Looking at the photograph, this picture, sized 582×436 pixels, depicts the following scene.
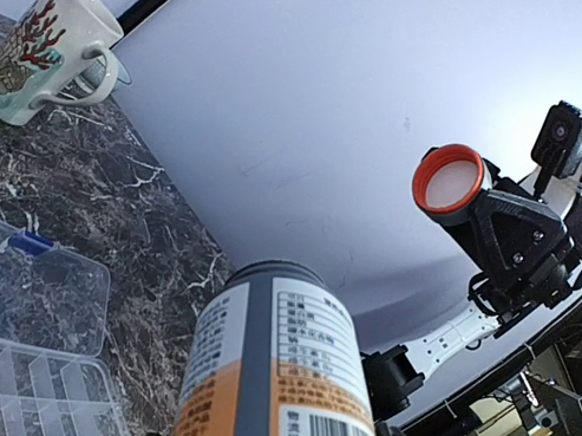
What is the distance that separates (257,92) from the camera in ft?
2.36

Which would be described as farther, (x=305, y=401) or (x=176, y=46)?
(x=176, y=46)

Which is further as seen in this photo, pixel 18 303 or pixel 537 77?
pixel 537 77

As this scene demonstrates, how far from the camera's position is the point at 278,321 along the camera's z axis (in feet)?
0.33

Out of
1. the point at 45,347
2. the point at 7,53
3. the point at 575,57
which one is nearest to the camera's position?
the point at 45,347

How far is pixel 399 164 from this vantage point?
705 millimetres

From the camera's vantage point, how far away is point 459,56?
0.68 metres

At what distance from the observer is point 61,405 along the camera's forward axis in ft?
0.65

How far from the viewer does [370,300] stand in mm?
728

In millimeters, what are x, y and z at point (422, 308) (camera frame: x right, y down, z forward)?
(247, 168, 722)

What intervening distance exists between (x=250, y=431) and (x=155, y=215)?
477 millimetres

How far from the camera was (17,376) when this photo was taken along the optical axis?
183mm

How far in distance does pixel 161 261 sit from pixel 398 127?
0.47 meters

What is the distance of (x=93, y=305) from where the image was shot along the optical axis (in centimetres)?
29.1

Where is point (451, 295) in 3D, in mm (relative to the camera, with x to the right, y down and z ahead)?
(303, 143, 714)

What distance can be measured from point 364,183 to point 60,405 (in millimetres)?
607

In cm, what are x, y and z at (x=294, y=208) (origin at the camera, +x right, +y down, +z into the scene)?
(0.6, -1.7, 72.8)

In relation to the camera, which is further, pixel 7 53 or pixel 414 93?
pixel 414 93

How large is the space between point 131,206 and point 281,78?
0.39 m

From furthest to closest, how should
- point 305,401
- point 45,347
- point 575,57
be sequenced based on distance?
point 575,57 → point 45,347 → point 305,401

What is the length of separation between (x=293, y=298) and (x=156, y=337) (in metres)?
0.28

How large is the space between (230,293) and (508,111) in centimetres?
74.0

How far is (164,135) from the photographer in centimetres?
74.2
